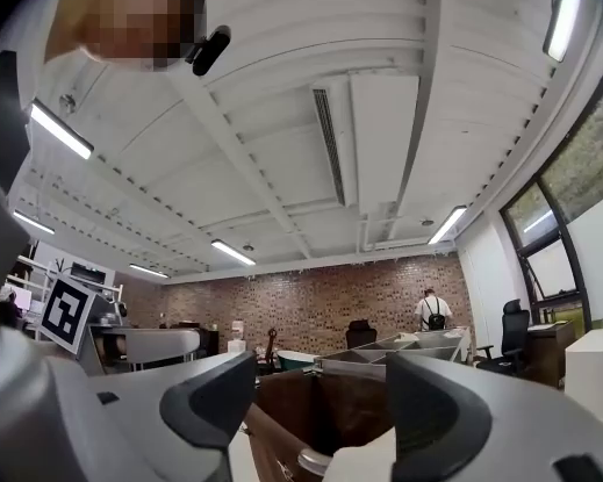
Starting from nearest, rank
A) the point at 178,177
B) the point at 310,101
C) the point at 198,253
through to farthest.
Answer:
the point at 310,101 → the point at 178,177 → the point at 198,253

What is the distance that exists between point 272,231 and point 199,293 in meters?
3.469

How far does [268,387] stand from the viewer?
1.372 ft

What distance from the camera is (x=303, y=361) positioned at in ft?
8.913

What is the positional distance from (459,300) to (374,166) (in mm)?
3650

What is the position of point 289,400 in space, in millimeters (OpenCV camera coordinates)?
(-48, 498, 423)

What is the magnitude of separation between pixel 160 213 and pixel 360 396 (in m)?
3.353

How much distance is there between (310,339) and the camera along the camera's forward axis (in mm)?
3537

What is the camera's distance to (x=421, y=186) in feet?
7.304

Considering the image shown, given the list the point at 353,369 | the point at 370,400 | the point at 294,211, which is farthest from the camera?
the point at 294,211

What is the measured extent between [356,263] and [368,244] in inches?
24.31

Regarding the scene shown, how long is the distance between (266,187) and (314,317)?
9.567 ft

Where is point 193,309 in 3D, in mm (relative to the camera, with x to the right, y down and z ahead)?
(-3395, 2025, 4770)

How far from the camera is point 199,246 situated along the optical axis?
3.938m

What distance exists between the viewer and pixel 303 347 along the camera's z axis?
3.507 m

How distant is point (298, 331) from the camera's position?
3689 millimetres

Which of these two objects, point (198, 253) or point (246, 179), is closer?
point (246, 179)

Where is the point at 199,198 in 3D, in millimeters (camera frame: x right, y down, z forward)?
(-1537, -670, 2479)

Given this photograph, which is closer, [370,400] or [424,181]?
[370,400]

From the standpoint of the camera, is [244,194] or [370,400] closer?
[370,400]

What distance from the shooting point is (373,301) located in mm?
3463

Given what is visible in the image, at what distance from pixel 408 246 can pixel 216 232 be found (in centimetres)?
416.3

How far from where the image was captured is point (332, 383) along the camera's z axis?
0.434 m
